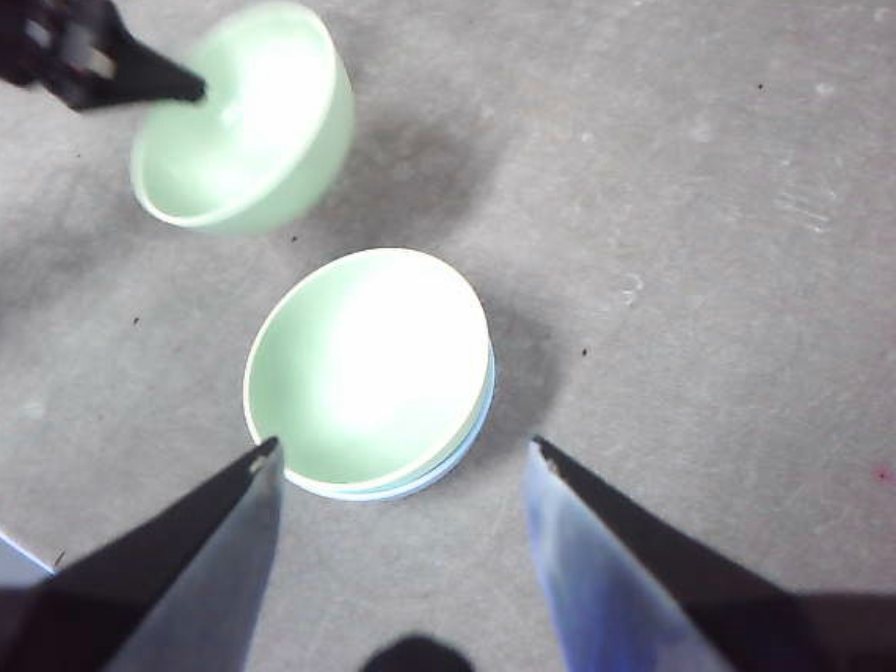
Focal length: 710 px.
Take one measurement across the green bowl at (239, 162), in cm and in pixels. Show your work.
Actual size ~ 14.0 cm
Edge pixels: (185, 226), (326, 27)
Apparent size = sqrt((326 - 185)**2 + (226 - 27)**2) = 244 px
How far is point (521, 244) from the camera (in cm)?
46.4
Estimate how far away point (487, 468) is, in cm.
39.6
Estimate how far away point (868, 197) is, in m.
0.432
